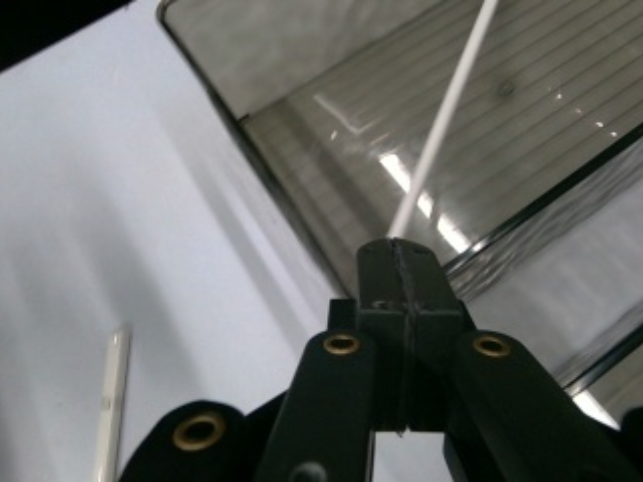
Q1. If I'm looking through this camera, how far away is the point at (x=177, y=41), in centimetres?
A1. 16.8

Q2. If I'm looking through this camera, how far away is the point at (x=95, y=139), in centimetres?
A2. 26.1

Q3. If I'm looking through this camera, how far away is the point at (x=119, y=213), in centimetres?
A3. 23.7

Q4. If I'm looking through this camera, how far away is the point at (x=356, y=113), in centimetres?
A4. 23.1

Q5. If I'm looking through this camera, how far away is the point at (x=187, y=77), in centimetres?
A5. 26.8

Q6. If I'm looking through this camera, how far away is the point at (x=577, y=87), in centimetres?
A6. 21.1

